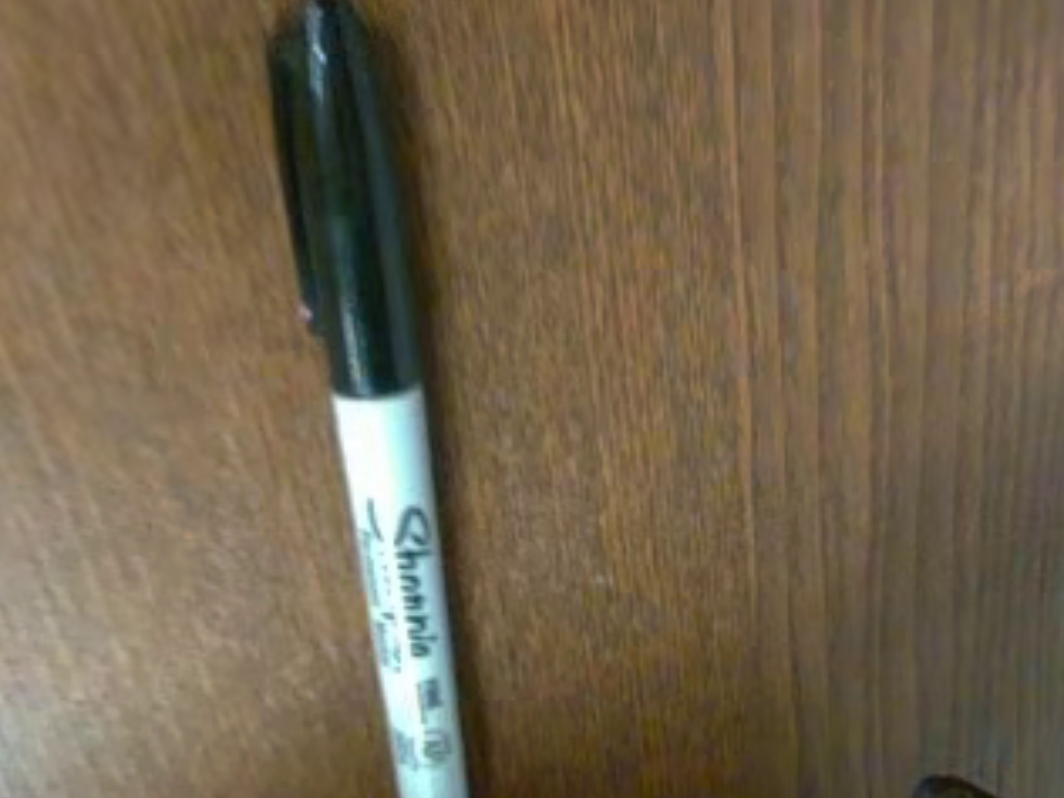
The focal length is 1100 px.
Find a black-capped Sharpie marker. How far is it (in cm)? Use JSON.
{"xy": [335, 136], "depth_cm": 14.0}
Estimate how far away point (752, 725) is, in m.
0.199
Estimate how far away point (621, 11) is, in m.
0.152
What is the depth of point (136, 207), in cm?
14.7
